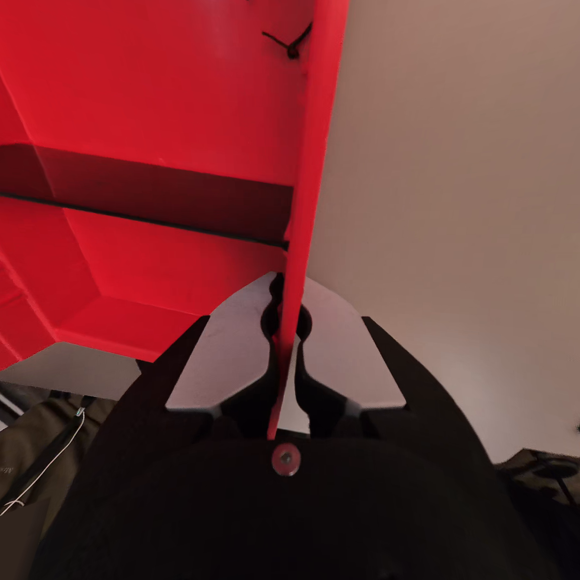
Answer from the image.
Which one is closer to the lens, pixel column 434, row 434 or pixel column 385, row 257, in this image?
Pixel column 434, row 434.
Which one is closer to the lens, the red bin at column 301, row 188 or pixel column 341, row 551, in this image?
Pixel column 341, row 551.
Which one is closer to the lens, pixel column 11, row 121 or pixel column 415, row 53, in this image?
Pixel column 415, row 53.
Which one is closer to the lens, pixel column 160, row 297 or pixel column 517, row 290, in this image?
Pixel column 517, row 290.
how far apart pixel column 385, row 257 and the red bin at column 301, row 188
12.1 cm.
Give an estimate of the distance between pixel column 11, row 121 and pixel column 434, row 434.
26.0 cm.
